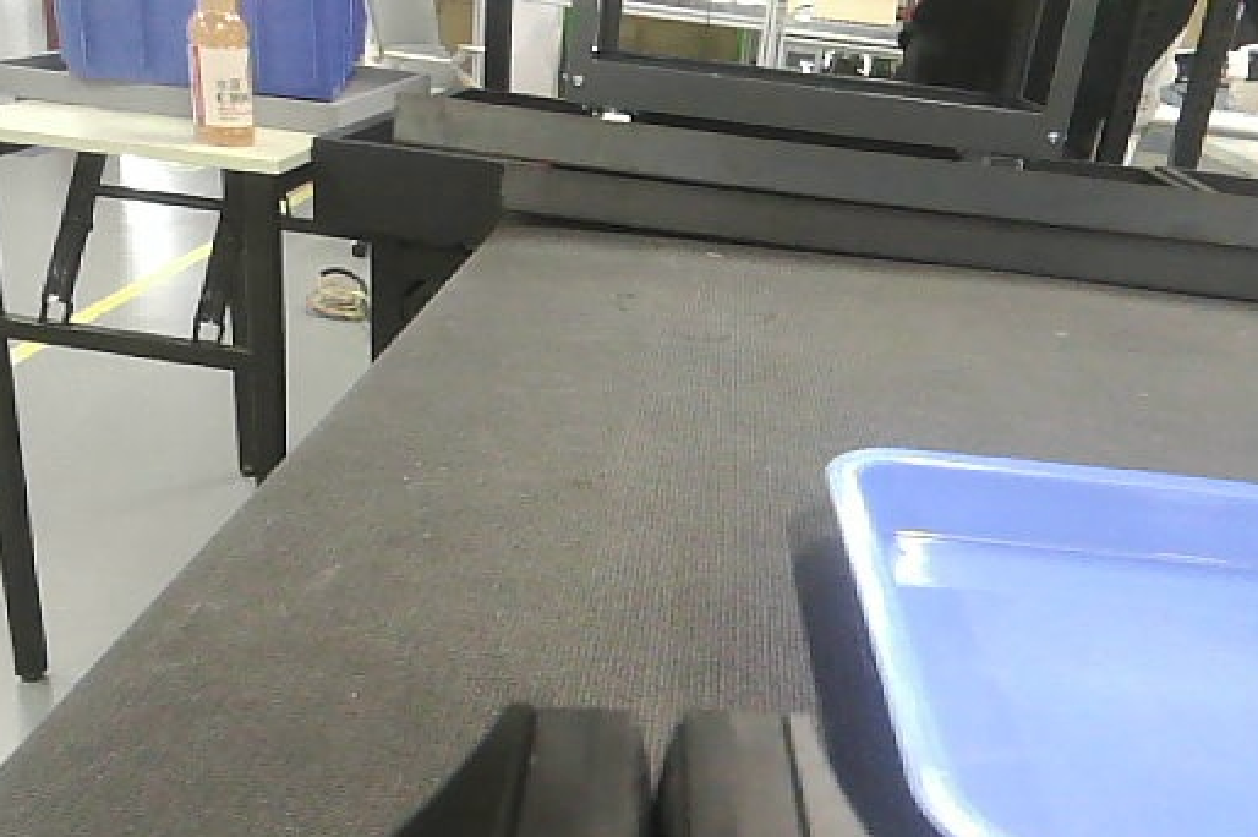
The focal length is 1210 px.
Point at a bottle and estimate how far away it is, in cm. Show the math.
Position in the image: (221, 69)
Opposite edges: (189, 75), (250, 72)
Apparent span = sqrt((250 - 189)^2 + (75 - 72)^2) = 61 px
Real span: about 6.2 cm
Distance = focal length * real span / apparent span = 1210 * 6.2 / 61 = 123.0 cm
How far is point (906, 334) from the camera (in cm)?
80.4
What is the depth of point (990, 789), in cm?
35.8
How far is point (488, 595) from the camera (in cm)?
43.2
